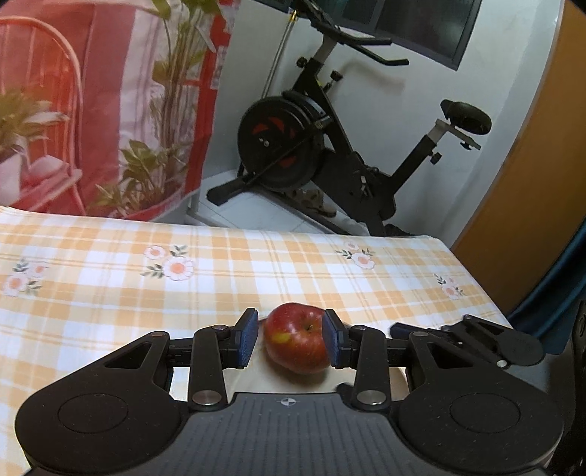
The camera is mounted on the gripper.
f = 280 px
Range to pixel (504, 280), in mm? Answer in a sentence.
The camera sees pixel (504, 280) at a depth of 691 mm.
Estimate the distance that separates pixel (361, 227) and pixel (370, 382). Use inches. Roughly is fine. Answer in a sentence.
The 3D distance between pixel (361, 227) and pixel (370, 382) comes to 55 in.
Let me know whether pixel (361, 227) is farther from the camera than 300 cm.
No.
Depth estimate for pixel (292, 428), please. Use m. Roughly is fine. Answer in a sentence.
The camera sees pixel (292, 428) at a depth of 0.05 m.
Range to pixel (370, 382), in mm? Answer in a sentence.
In camera coordinates, pixel (370, 382) has a depth of 66 mm.
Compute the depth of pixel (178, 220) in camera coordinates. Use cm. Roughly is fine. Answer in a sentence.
The camera sees pixel (178, 220) at a depth of 100 cm.
